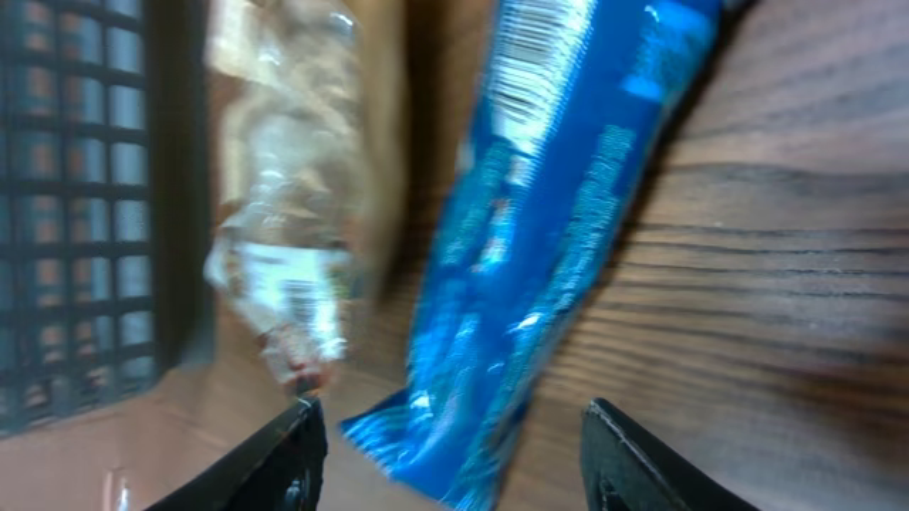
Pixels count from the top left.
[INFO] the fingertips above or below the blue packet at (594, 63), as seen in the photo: below
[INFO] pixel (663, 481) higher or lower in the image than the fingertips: lower
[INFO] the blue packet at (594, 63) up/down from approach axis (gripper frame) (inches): 3 up
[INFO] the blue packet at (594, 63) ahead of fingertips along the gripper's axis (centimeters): 3
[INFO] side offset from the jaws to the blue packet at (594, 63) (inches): 1 to the right
